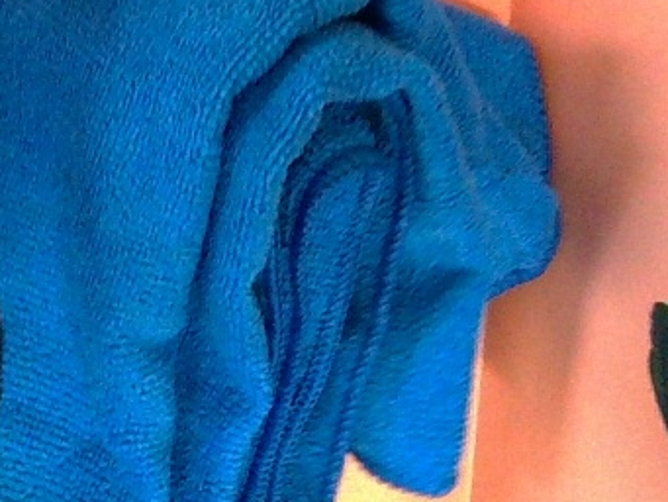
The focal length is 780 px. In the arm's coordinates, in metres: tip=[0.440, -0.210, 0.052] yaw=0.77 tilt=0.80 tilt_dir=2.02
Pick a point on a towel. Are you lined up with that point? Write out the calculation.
Towel: pixel (210, 248)
Going straight down, the gripper lands at: (180, 315)
Error right in the picture ≈ 0.006 m
Error up in the picture ≈ 0.015 m
Picture right, in the arm's axes = (cos(yaw), sin(yaw)) = (cos(0.77), sin(0.77)) = (0.718, 0.696)
Picture up, in the arm's axes = (-sin(yaw), cos(yaw)) = (-0.696, 0.718)
Move = error right × picture right + error up × picture up = 0.006 × (0.718, 0.696) + 0.015 × (-0.696, 0.718) = (-0.006, 0.015) m
Goal = tip + move = (0.440, -0.210) + (-0.006, 0.015) = (0.434, -0.195) m
Distance to move = √((-0.006)² + 0.015²) = 0.016 m
Lined up (within 0.02 m)? 0.016 < 0.02, so yes
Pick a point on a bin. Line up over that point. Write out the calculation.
Bin: pixel (641, 132)
Going straight down, the gripper lands at: (180, 315)
Error right in the picture ≈ 0.121 m
Error up in the picture ≈ 0.049 m
Picture right, in the arm's axes = (cos(yaw), sin(yaw)) = (cos(0.77), sin(0.77)) = (0.718, 0.696)
Picture up, in the arm's axes = (-sin(yaw), cos(yaw)) = (-0.696, 0.718)
Move = error right × picture right + error up × picture up = 0.121 × (0.718, 0.696) + 0.049 × (-0.696, 0.718) = (0.053, 0.119) m
Goal = tip + move = (0.440, -0.210) + (0.053, 0.119) = (0.493, -0.091) m
Distance to move = √(0.053² + 0.119²) = 0.130 m
Lined up before moving (within 0.02 m)? 0.130 ≥ 0.02, so no
